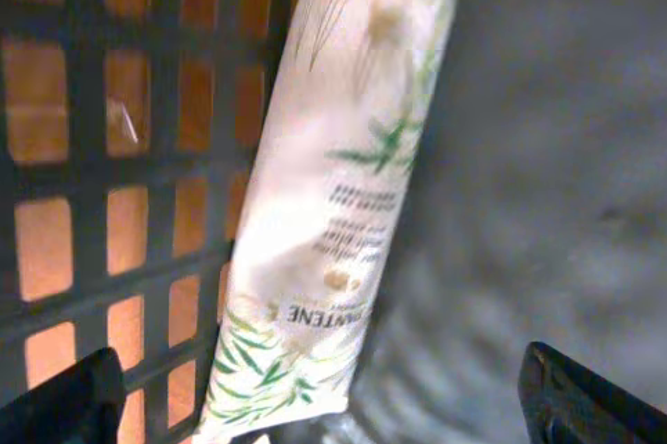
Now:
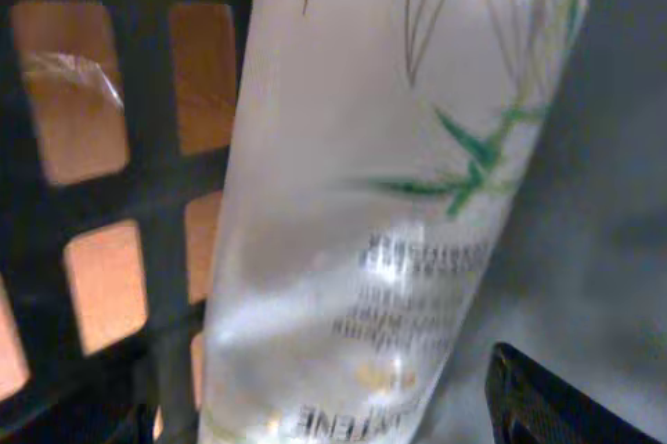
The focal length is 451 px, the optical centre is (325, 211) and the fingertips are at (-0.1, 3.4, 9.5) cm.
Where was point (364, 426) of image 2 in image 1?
[329, 315]
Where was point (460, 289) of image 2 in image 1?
[384, 220]
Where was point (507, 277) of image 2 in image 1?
[409, 236]
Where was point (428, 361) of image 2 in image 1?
[366, 271]
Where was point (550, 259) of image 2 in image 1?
[433, 220]
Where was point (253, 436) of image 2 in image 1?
[260, 324]
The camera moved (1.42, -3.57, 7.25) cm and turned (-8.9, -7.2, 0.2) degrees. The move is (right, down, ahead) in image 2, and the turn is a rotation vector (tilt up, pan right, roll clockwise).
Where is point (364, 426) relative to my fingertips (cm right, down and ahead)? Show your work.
Same point in image 1: (329, 315)
Lens distortion: small
Corrected for the turn = (329, 315) rotated by (8.9, 7.2, -0.2) degrees = (386, 244)
Parallax in y = 244 - 426 = -182 px
Pixels from centre = 244 - 211 = 33 px
Depth = (focal length * move down - pixels from centre * move ahead) / parallax = (451 * (-3.57) - 33 * 7.25) / (-182) = (-1610.07 - 239.25) / (-182) = -1849.32 / (-182) = 10.2 cm
Right of the camera = (x - centre x) * depth / focal length = (364 - 325) * 10.2 / 451 = 0.9 cm
Down from the camera = (y - centre y) * depth / focal length = (426 - 211) * 10.2 / 451 = 4.9 cm
From the fingertips = (right, down, depth) - fingertips = (0.9, 4.9, 10.2) - (-0.1, 3.4, 9.5) = (1.0, 1.5, 0.7) cm
Is that point where the fingertips would close? maybe
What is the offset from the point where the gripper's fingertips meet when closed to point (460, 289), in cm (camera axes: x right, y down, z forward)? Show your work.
Same point in image 1: (384, 220)
Lens distortion: small
Corrected for the turn = (384, 220) rotated by (8.9, 7.2, -0.2) degrees = (444, 148)
Parallax in y = 148 - 289 = -141 px
Pixels from centre = 148 - 211 = -63 px
Depth = (focal length * move down - pixels from centre * move ahead) / parallax = (451 * (-3.57) - (-63) * 7.25) / (-141) = (-1610.07 - (-456.75)) / (-141) = -1153.32 / (-141) = 8.2 cm
Right of the camera = (x - centre x) * depth / focal length = (460 - 325) * 8.2 / 451 = 2.5 cm
Down from the camera = (y - centre y) * depth / focal length = (289 - 211) * 8.2 / 451 = 1.4 cm
From the fingertips = (right, down, depth) - fingertips = (2.5, 1.4, 8.2) - (-0.1, 3.4, 9.5) = (2.6, -2.0, -1.3) cm
Is that point where the fingertips would close? no
